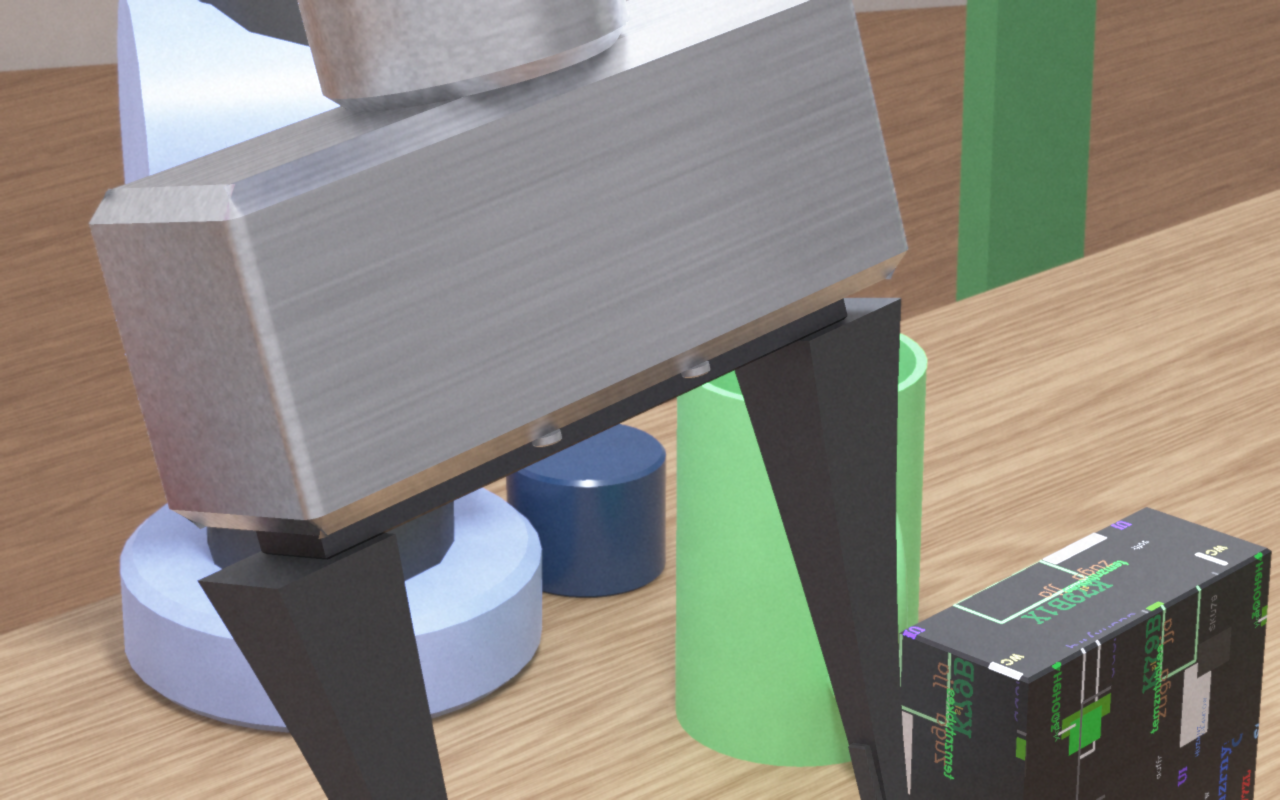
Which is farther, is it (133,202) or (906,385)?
(906,385)

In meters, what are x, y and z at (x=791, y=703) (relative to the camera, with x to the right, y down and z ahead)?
(0.044, 0.088, 1.059)

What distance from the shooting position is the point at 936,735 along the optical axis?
0.780 metres

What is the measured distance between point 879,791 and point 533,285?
13.3 cm

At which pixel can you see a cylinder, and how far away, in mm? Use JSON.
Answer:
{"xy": [597, 513], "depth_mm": 1159}

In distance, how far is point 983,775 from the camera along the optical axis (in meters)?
0.774

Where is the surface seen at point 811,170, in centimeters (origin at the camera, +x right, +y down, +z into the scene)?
(2.9, -3.9, 61.6)

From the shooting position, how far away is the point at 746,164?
606 mm

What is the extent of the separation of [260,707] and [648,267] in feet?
1.686

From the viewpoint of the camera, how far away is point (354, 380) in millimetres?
553

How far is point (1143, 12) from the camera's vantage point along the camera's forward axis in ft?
14.166

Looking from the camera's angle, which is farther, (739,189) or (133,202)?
(739,189)

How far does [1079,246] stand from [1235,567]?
208.7 cm

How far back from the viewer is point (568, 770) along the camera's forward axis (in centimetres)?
106.4

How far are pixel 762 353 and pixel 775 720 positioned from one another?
44.8 cm

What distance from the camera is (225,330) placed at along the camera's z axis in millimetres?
548

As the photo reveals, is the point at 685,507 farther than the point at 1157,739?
Yes

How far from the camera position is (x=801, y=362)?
24.91 inches
